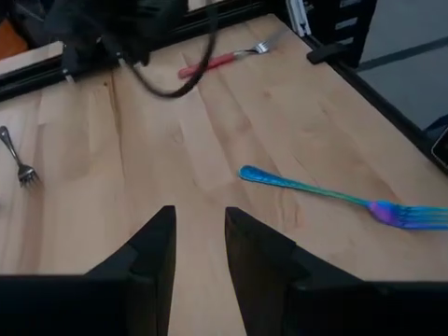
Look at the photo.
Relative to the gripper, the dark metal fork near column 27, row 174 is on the left.
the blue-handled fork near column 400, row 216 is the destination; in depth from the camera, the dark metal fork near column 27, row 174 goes closer
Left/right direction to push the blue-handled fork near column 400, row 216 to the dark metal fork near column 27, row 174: left.
